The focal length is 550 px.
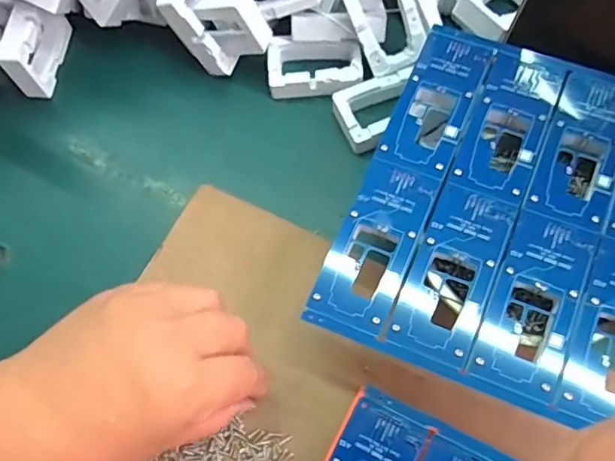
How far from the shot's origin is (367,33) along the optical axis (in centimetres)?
35.2

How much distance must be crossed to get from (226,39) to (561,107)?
21.7cm

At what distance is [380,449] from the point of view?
0.866 feet

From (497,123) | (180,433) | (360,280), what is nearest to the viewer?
(180,433)

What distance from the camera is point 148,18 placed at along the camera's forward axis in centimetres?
40.1

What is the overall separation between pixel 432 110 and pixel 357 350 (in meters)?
0.138

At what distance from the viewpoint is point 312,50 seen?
1.228 ft

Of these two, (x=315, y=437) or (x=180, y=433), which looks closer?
(x=180, y=433)

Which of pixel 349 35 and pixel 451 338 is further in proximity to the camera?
pixel 349 35

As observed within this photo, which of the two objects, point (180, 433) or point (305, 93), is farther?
point (305, 93)

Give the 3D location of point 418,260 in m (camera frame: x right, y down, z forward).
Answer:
(0.055, 0.015, 0.268)

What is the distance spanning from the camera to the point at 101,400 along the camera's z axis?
0.218 m

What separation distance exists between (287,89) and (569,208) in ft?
0.635

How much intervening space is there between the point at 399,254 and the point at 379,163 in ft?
0.171

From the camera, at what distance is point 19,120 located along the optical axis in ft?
1.281

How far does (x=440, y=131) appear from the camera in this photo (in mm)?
296

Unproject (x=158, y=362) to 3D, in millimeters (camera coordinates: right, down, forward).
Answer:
(-60, 53, 221)

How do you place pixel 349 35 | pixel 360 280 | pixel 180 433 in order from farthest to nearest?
pixel 349 35 → pixel 360 280 → pixel 180 433

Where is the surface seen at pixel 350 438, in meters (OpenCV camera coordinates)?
(0.022, 0.105, 0.266)

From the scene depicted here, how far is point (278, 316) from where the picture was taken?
0.310 meters

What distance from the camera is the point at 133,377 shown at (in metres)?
0.220

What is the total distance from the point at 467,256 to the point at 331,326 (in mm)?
76

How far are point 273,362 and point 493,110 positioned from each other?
18.4 centimetres
